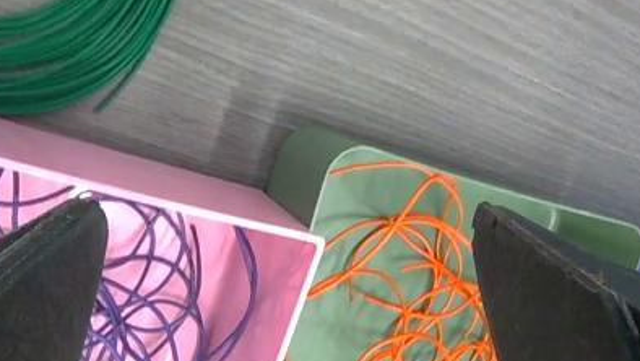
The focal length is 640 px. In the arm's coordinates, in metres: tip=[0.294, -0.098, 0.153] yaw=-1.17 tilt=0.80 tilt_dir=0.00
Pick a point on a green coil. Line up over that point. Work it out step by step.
Green coil: at (43, 57)
Spot straight below the gripper: (171, 138)
Gap right in the image ≈ -0.050 m
Gap up in the image ≈ 0.035 m
Image right, in the arm's axes = (cos(yaw), sin(yaw)) = (cos(-1.17), sin(-1.17)) = (0.390, -0.921)
Image up, in the arm's axes = (-sin(yaw), cos(yaw)) = (0.921, 0.390)
Move = gap right * image right + gap up * image up = -0.050 * (0.390, -0.921) + 0.035 * (0.921, 0.390) = (0.013, 0.060) m
New position = tip + move = (0.294, -0.098) + (0.013, 0.060) = (0.307, -0.038) m
Distance to move = sqrt(0.013^2 + 0.060^2) = 0.061 m
Lined up to begin with (within 0.02 m)? 0.061 >= 0.02, so no
